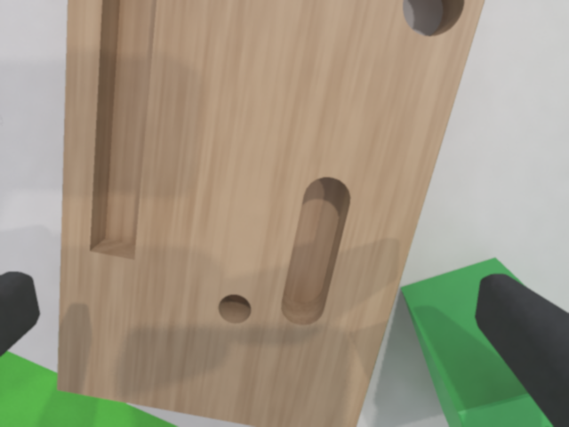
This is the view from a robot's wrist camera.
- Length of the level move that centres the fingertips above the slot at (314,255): 0.016 m
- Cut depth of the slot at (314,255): 0.016 m
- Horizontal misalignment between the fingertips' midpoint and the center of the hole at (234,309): 0.027 m
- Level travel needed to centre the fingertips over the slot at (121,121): 0.057 m
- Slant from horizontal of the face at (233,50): 0°
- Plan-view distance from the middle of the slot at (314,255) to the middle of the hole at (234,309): 0.033 m
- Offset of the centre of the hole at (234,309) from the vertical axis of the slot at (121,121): 0.070 m
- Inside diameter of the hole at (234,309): 0.011 m
